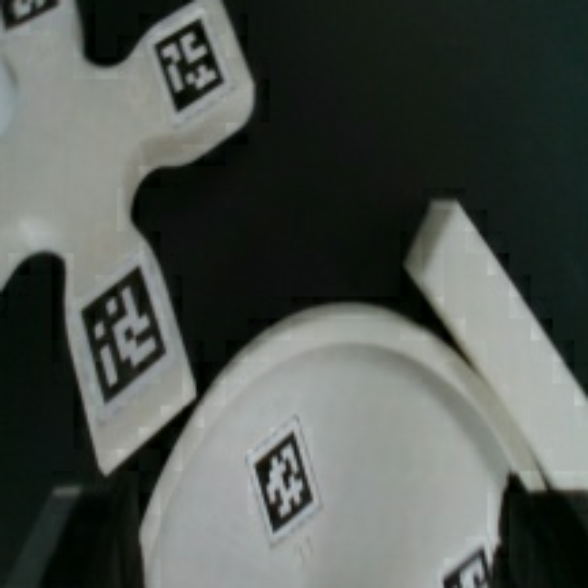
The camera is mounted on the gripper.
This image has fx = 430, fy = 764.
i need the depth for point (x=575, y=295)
0.189 metres
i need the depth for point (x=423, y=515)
0.193 metres
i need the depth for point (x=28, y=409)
0.198 metres
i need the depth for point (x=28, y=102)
0.152 metres
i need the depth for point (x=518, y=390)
0.163 metres
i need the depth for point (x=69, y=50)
0.159 metres
